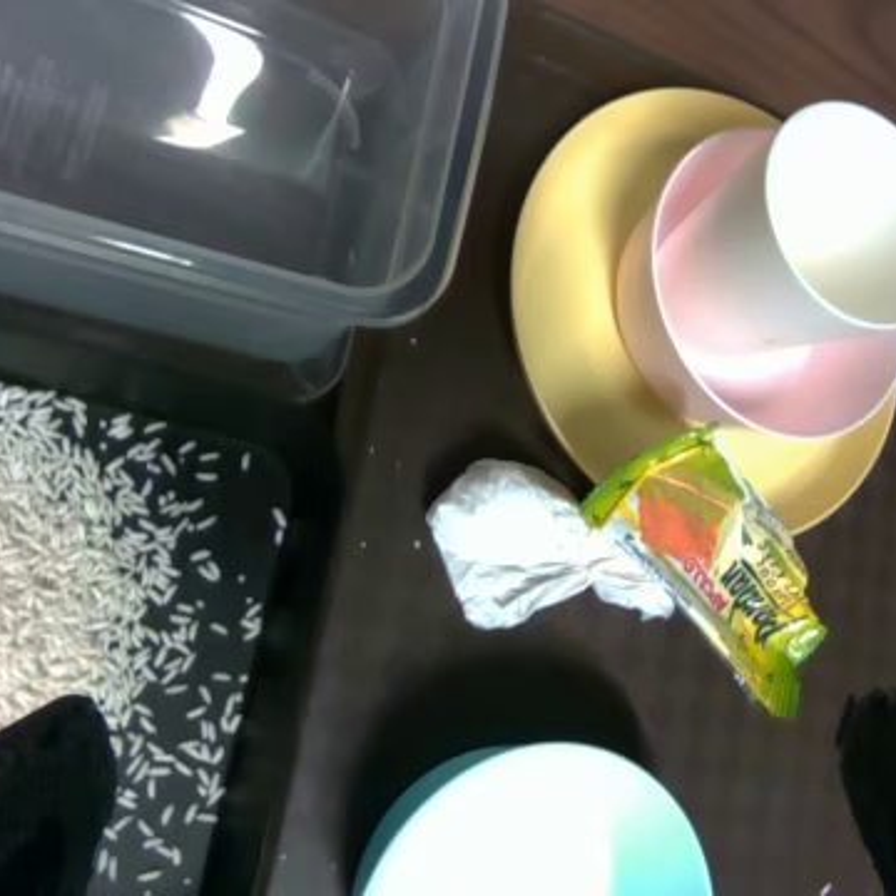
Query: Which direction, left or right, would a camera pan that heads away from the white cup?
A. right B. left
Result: B.
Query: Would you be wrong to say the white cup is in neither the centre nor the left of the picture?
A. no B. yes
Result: A.
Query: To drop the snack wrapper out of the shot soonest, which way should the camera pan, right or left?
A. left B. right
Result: A.
